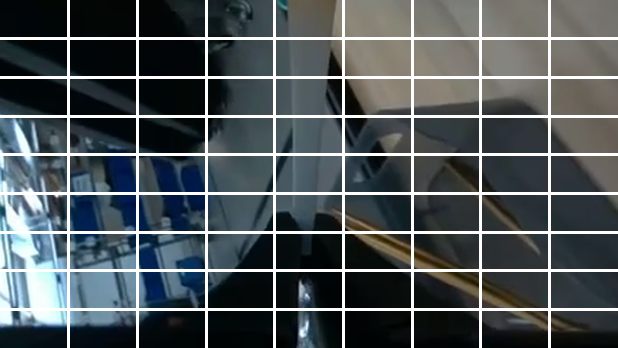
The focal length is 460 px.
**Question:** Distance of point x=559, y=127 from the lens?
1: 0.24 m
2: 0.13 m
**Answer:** 1

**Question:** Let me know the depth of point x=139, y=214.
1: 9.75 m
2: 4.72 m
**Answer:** 2

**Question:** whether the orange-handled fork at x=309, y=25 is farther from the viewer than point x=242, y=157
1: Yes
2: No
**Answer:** 2

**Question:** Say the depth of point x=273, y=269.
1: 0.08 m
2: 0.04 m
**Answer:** 1

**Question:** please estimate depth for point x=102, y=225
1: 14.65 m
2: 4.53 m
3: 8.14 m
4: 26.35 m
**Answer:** 2

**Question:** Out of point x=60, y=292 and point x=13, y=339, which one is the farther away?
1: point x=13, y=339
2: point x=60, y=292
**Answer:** 2

